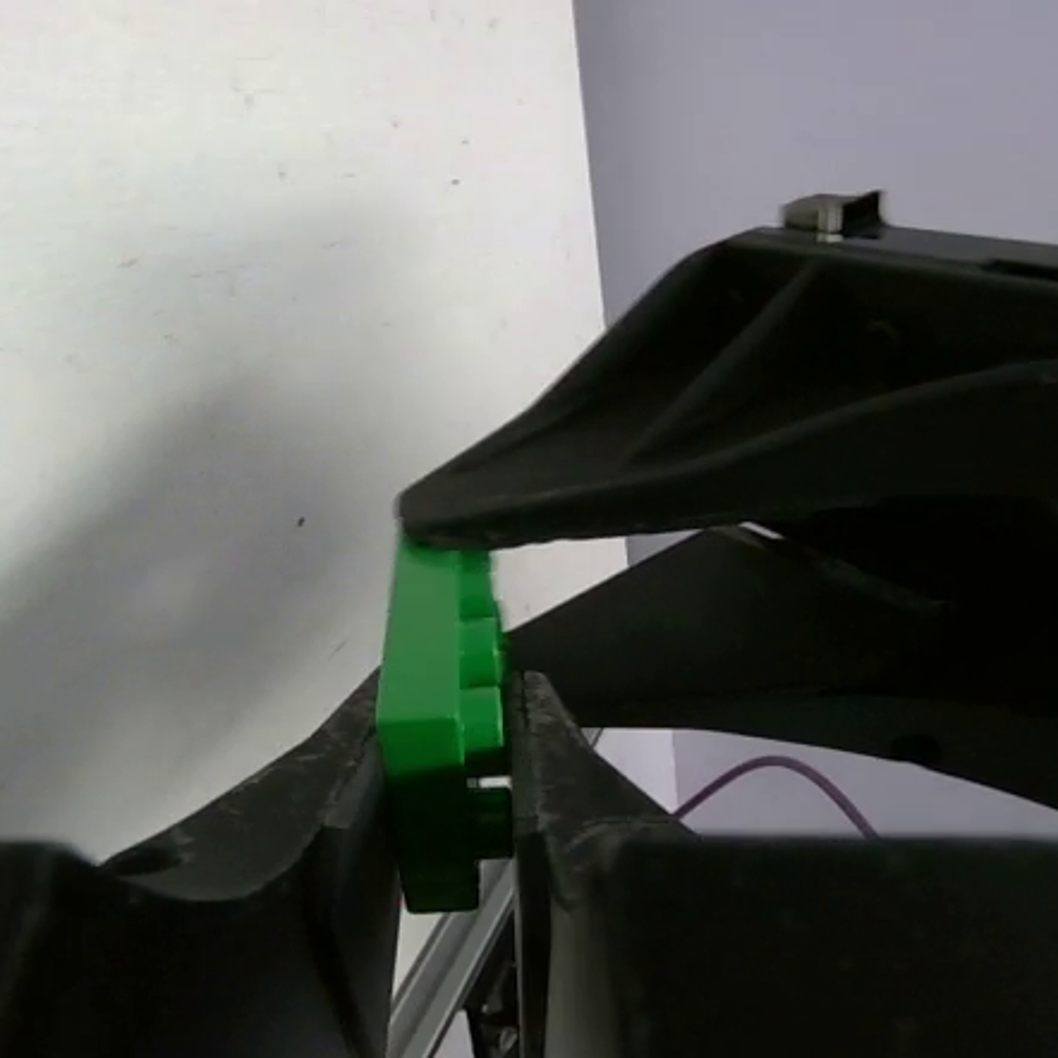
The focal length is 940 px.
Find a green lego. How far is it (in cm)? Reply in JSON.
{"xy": [441, 676], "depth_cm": 12.1}
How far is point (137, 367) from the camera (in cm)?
24.5
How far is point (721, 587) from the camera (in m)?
0.179
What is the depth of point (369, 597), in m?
0.358
